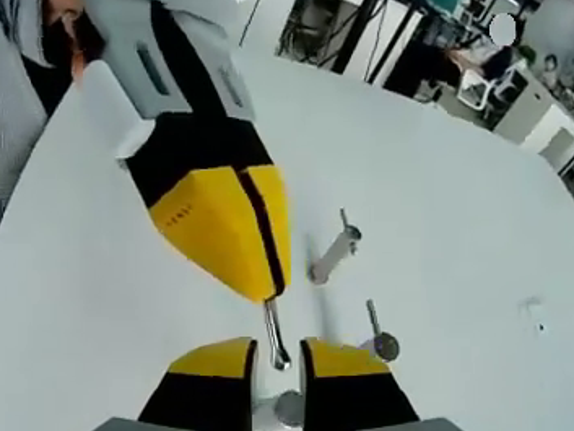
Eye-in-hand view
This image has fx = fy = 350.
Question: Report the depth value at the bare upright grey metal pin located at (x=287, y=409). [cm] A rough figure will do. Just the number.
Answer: 15

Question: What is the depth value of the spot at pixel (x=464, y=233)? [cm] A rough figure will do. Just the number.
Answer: 40

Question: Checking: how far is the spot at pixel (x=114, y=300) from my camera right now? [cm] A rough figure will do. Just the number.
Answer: 21

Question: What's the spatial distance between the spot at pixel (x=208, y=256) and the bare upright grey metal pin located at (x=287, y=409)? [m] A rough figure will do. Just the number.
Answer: 0.09

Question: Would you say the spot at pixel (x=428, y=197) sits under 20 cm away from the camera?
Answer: No

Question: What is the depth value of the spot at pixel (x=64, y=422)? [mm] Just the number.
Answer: 145

